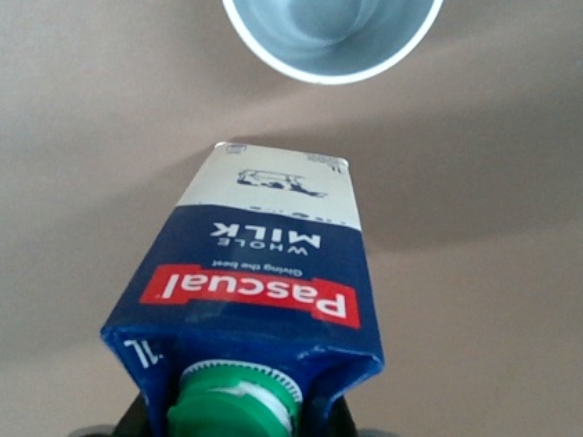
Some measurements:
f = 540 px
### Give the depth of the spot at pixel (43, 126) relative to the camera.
30.4 cm

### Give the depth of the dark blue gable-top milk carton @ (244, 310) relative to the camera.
13.0 cm

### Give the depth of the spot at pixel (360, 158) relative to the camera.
31.6 cm

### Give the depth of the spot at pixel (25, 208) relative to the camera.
32.3 cm

